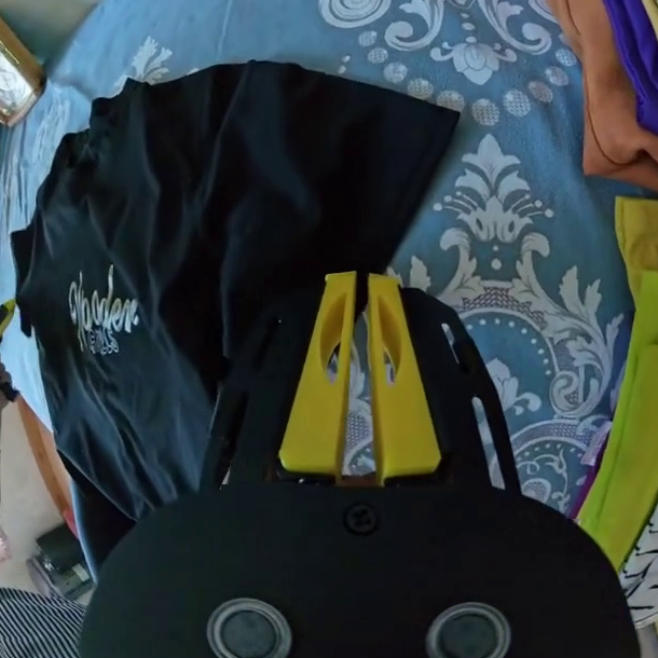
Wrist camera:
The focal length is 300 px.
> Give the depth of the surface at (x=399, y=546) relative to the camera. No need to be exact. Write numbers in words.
Five centimetres.
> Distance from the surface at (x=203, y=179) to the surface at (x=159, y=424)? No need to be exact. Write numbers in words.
Thirty centimetres.
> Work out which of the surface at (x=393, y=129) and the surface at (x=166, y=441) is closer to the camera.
The surface at (x=393, y=129).
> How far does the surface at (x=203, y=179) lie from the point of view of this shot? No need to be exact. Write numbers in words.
Twenty-seven centimetres.
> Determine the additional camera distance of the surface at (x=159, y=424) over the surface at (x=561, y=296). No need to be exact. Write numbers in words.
Eighteen centimetres.
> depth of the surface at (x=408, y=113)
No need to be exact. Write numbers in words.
Nineteen centimetres.
